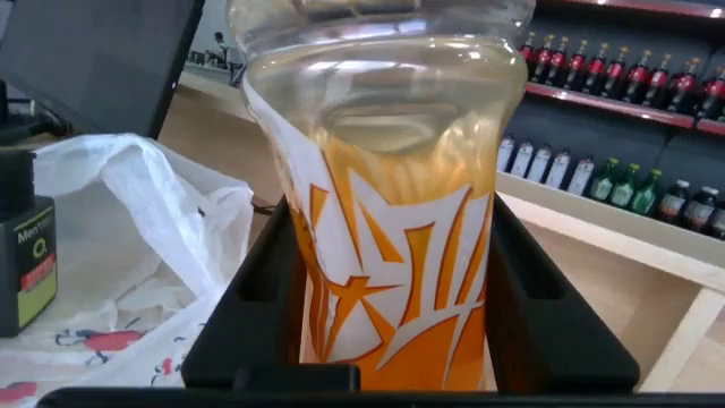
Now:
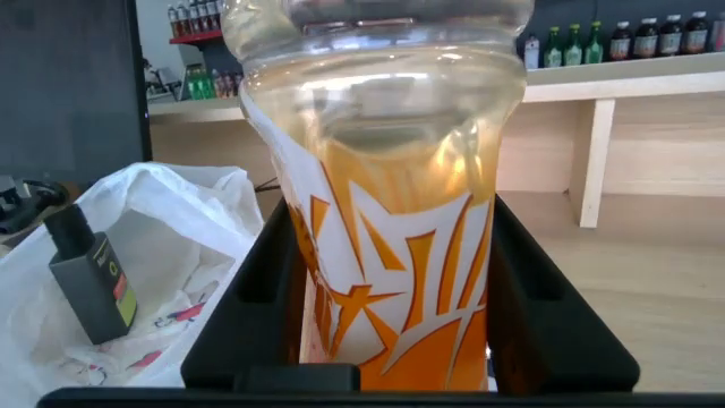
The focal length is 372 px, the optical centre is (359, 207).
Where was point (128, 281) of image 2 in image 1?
[56, 266]
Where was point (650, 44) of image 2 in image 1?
[703, 214]
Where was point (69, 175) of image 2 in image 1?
[71, 113]
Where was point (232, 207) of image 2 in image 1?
[217, 231]
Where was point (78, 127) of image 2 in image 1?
[101, 68]
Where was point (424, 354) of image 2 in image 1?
moved
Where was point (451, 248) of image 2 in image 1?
moved
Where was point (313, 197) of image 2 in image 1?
moved
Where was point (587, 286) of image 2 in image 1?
out of view
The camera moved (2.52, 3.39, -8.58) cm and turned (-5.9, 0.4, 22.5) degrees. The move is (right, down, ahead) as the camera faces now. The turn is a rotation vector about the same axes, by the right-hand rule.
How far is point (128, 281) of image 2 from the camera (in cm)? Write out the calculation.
Match in image 1: (56, 266)
Lens distortion: small
Without the rotation = (56, 266) rotated by (5.9, -0.4, -22.5) degrees = (97, 337)
Disparity in y = 337 - 281 = 56 px
Pixels from centre = 337 - 207 = 130 px
Depth = (focal length × move down - pixels from centre × move ahead) / disparity = (372 × 3.39 - 130 × (-8.58)) / 56 = (1261.08 - (-1115.4)) / 56 = 2376.48 / 56 = 42.4 cm
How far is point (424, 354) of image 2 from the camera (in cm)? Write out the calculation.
Match in image 1: it moved, so can't triangulate
Depth ≈ 8.8 cm
